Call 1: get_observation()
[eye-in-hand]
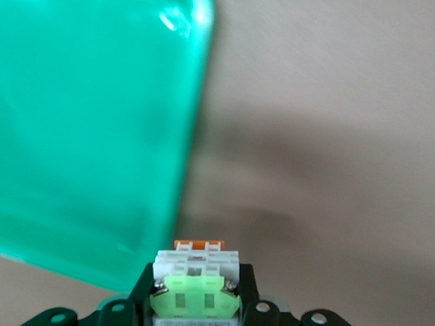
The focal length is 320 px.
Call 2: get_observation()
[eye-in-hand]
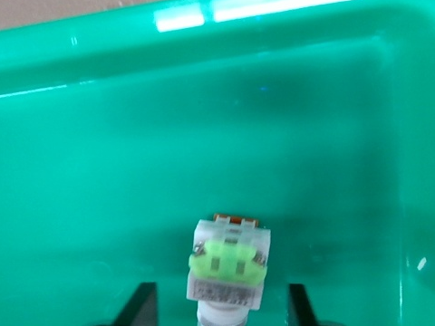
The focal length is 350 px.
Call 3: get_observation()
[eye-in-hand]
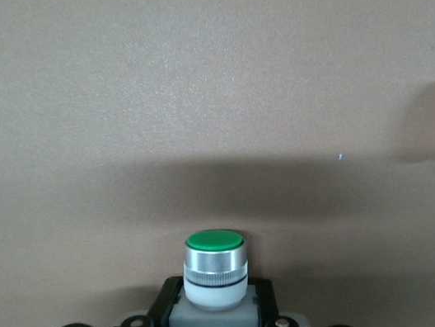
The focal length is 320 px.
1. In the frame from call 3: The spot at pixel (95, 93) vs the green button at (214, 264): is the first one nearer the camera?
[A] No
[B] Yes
[A]
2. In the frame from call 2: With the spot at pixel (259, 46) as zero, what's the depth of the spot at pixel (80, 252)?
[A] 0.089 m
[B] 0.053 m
[B]
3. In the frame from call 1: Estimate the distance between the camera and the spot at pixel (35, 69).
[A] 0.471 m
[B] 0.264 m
[B]
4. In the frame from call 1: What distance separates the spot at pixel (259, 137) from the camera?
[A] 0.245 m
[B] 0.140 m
[A]
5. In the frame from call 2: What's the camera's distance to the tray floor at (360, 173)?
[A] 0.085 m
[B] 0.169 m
[B]
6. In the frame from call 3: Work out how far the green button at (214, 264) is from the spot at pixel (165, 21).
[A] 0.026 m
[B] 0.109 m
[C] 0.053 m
[B]
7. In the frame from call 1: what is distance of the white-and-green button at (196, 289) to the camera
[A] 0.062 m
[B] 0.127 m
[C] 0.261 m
[B]
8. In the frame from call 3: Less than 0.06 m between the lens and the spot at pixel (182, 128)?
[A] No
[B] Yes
[A]
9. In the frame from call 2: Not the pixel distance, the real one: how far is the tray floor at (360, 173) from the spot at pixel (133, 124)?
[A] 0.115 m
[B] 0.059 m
[A]
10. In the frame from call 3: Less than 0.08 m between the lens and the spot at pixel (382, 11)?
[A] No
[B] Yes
[A]
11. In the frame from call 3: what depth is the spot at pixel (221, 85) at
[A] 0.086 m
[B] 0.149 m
[B]
